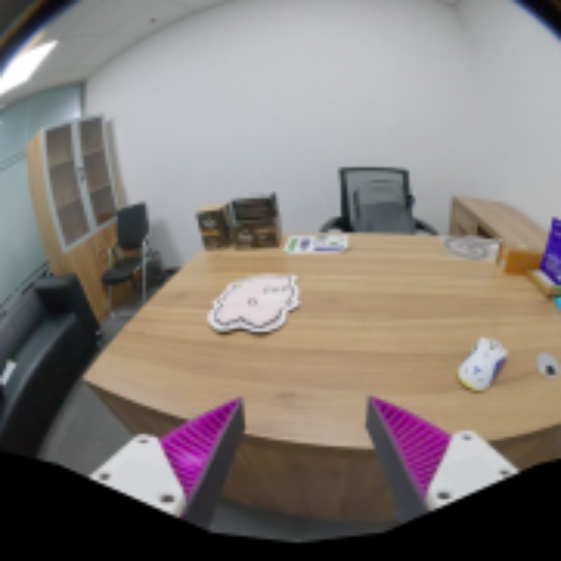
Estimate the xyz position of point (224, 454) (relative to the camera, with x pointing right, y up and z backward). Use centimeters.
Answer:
(-2.7, -7.8, -10.3)

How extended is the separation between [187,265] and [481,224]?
1.252m

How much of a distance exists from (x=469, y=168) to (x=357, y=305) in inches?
68.20

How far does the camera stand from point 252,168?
1.956m

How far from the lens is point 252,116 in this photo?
1.737m

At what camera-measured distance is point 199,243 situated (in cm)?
241.8

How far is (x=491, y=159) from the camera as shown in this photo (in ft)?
4.445

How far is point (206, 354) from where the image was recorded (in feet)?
1.565

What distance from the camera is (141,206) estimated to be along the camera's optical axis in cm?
207.1

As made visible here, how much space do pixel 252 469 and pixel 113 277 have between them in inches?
81.04

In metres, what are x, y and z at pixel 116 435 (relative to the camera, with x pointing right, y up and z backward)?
(-0.858, -0.763, -1.009)

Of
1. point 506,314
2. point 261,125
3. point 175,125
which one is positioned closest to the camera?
point 506,314

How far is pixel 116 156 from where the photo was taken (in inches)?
82.79

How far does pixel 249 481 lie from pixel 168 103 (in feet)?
8.257

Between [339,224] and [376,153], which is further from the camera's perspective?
[376,153]

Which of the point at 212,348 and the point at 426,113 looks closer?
the point at 212,348

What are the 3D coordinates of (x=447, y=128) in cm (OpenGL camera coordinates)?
(112.4, 108.1, -137.7)

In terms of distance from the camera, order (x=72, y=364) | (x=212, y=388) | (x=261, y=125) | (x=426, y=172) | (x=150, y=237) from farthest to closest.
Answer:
(x=150, y=237)
(x=261, y=125)
(x=426, y=172)
(x=72, y=364)
(x=212, y=388)

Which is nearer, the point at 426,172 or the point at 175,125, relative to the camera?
the point at 426,172

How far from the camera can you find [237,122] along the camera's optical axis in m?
1.786

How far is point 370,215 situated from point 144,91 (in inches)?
88.57

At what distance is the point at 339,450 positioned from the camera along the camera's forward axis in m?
0.293

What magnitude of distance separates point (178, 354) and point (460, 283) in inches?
25.89
